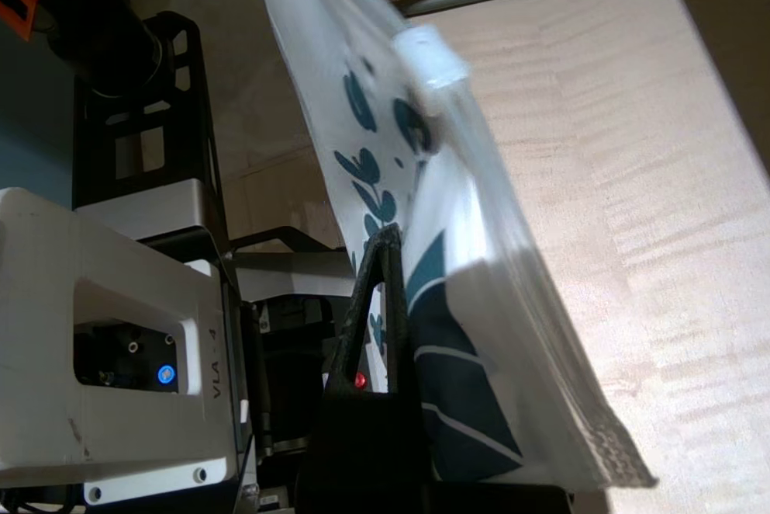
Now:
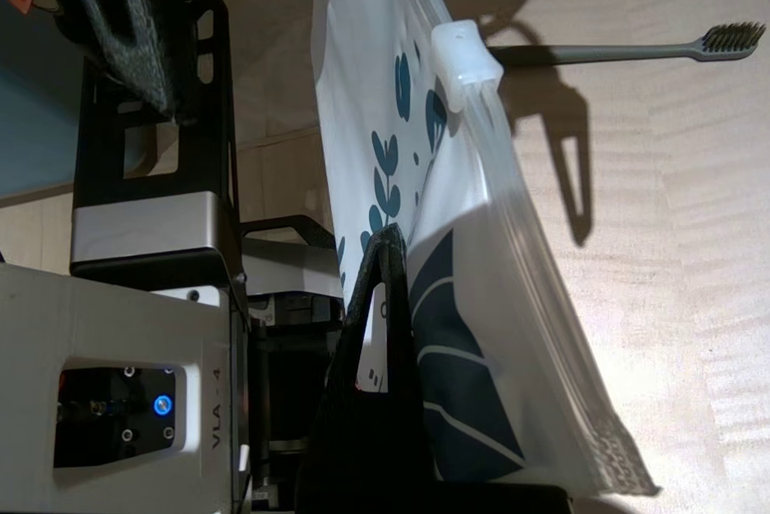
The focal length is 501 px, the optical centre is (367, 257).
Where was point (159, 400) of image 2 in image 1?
[162, 370]
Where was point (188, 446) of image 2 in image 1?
[191, 391]
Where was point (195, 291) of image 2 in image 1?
[188, 266]
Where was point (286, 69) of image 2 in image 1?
[261, 104]
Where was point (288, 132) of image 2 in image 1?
[267, 160]
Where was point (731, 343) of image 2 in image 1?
[623, 189]
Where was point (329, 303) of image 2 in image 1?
[319, 305]
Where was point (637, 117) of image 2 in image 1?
[531, 34]
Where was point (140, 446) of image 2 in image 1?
hidden
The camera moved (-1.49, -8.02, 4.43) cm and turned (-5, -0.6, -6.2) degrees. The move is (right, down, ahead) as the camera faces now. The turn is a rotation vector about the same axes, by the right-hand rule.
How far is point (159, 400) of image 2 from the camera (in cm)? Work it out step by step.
In image 1: (162, 370)
Lens distortion: small
Corrected for the turn = (162, 370) rotated by (5, 0.6, 6.2) degrees = (162, 303)
Shift in y = 303 − 400 = -97 px
Pixels from centre = 303 − 257 = 46 px
Depth = (focal length × move down − pixels from centre × move ahead) ÷ shift = (501 × (-8.02) − 46 × 4.43) ÷ (-97) = (-4018.02 − 203.78) ÷ (-97) = -4221.8 ÷ (-97) = 43.5 cm
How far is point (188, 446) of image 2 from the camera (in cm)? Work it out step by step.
In image 1: (191, 391)
Lens distortion: small
Corrected for the turn = (191, 391) rotated by (5, 0.6, 6.2) degrees = (189, 326)
Shift in y = 326 − 446 = -120 px
Pixels from centre = 326 − 257 = 69 px
Depth = (focal length × move down − pixels from centre × move ahead) ÷ shift = (501 × (-8.02) − 69 × 4.43) ÷ (-120) = (-4018.02 − 305.67) ÷ (-120) = -4323.69 ÷ (-120) = 36.0 cm
